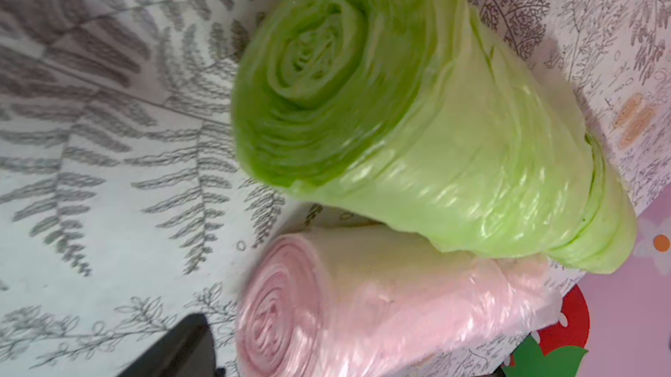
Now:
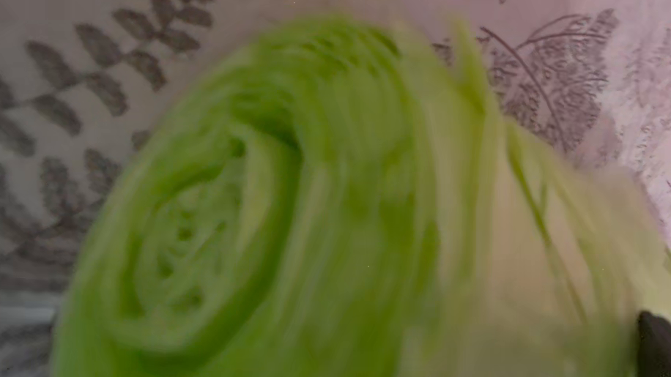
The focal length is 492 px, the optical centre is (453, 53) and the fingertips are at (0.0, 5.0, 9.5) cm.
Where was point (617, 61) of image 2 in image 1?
out of view
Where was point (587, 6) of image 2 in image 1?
out of view
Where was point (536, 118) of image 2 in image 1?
[497, 30]
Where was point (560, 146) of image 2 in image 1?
[515, 52]
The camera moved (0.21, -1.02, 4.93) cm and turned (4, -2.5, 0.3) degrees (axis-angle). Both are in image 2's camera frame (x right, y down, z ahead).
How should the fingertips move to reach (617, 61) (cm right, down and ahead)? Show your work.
In image 1: out of view, so can't triangulate
Depth by eye ≈ 13.1 cm
Right of the camera = (x - centre x) * depth / focal length = (617 - 453) * 13.1 / 492 = 4.4 cm
Down from the camera = (y - centre y) * depth / focal length = (61 - 53) * 13.1 / 492 = 0.2 cm
From the fingertips = (right, down, depth) - fingertips = (4.4, 0.2, 13.1) - (0.0, 5.0, 9.5) = (4.4, -4.8, 3.6) cm
If I closed now, would that point be between the fingertips? no
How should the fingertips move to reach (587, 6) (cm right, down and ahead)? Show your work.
In image 1: out of view, so can't triangulate
Depth by eye ≈ 11.0 cm
Right of the camera = (x - centre x) * depth / focal length = (587 - 453) * 11.0 / 492 = 3.0 cm
Down from the camera = (y - centre y) * depth / focal length = (6 - 53) * 11.0 / 492 = -1.1 cm
From the fingertips = (right, down, depth) - fingertips = (3.0, -1.1, 11.0) - (0.0, 5.0, 9.5) = (3.0, -6.1, 1.5) cm
If I closed now, would that point be between the fingertips? no
